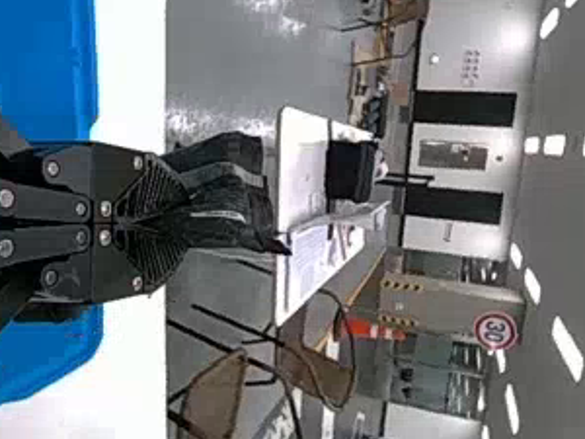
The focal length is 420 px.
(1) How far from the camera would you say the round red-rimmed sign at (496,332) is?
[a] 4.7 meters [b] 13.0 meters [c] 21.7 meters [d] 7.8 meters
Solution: [a] 4.7 meters
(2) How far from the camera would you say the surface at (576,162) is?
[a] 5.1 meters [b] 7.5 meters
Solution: [a] 5.1 meters
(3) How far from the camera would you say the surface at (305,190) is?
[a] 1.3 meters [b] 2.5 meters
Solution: [a] 1.3 meters
